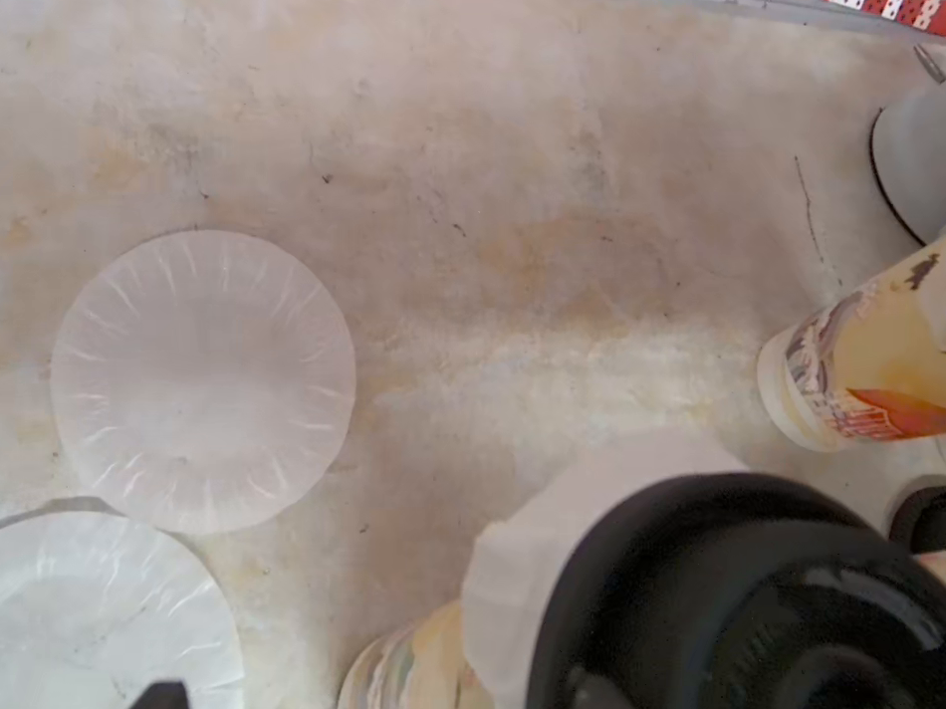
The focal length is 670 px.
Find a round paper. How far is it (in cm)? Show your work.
Position in the image: (200, 357)
Endpoints: (51, 381), (354, 381)
Size in the image = 354 - 51 = 303 px
Physical size ~ 11.8 cm
Distance from the camera = focal length * physical size / size in the image = 670 * 11.8 / 303 = 26.1 cm
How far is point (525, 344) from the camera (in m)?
0.318
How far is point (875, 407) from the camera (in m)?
0.283
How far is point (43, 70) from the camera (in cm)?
30.7
